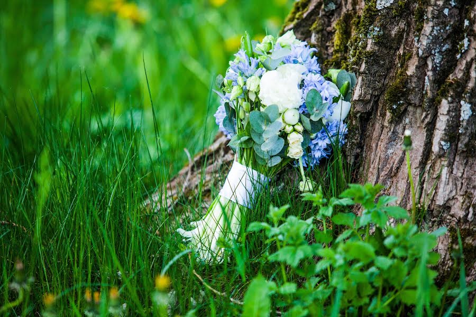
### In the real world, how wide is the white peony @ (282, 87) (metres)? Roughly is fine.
Around 0.08 metres across.

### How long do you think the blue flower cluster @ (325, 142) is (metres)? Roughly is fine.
Around 0.09 metres long.

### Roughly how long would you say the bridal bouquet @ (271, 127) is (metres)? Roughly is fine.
About 0.38 metres.

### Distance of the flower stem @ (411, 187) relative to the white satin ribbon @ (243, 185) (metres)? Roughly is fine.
I'd say 0.28 metres.

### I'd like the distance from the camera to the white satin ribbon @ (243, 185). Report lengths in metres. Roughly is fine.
I'd estimate 1.13 metres.

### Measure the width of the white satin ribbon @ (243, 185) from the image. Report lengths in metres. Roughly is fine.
Roughly 0.07 metres.

